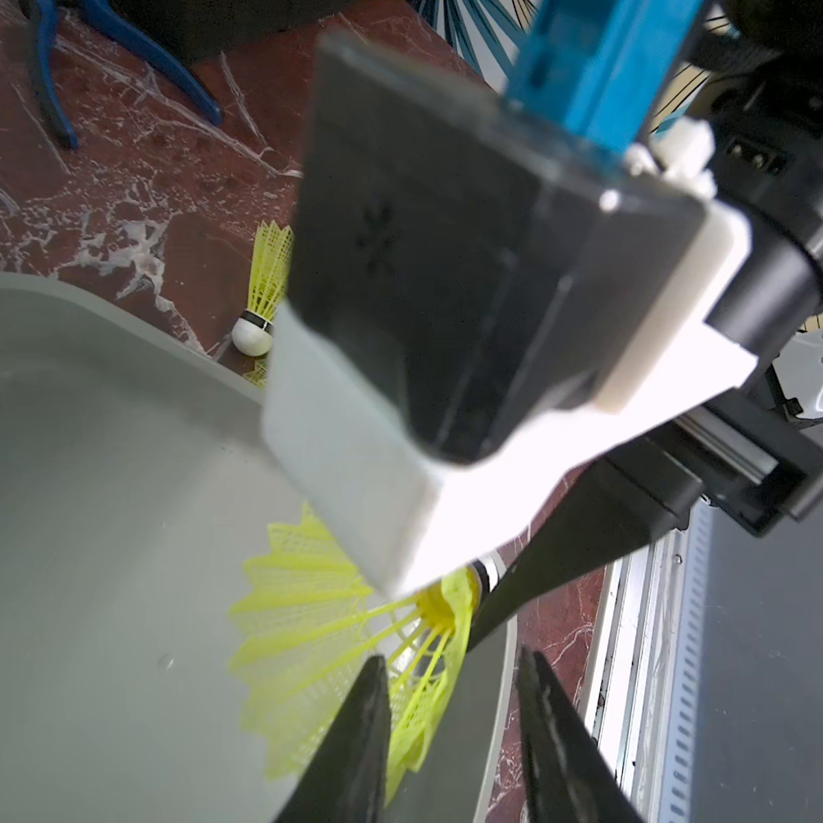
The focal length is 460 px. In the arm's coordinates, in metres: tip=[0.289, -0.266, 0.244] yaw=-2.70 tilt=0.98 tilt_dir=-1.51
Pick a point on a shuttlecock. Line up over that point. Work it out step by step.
Shuttlecock: pixel (252, 332)
Where the gripper would land: (270, 640)
Gap right in the image ≈ -0.041 m
Gap up in the image ≈ 0.174 m
Image right, in the arm's axes = (cos(yaw), sin(yaw)) = (cos(-2.70), sin(-2.70)) = (-0.904, -0.427)
Image up, in the arm's axes = (-sin(yaw), cos(yaw)) = (0.427, -0.904)
Move = gap right × image right + gap up × image up = -0.041 × (-0.904, -0.427) + 0.174 × (0.427, -0.904) = (0.111, -0.140) m
Target = tip + move = (0.289, -0.266) + (0.111, -0.140) = (0.400, -0.406) m
Length of the move = √(0.111² + (-0.140)²) = 0.179 m
Lined up already (within 0.02 m)? 0.179 ≥ 0.02, so no
